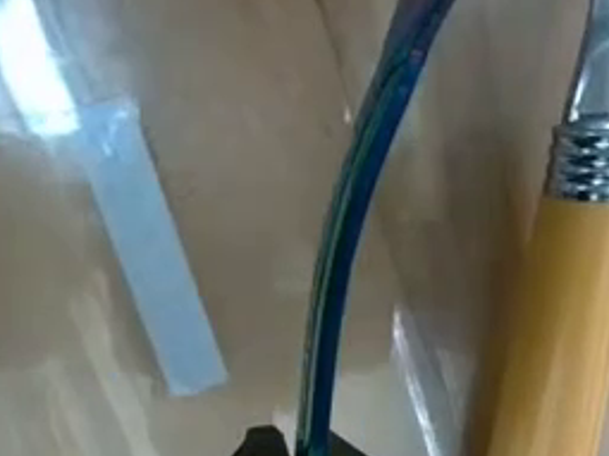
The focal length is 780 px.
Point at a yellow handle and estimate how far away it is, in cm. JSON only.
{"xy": [574, 285], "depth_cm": 10.5}
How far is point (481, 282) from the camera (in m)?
0.12
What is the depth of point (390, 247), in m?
0.11
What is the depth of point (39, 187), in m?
0.11
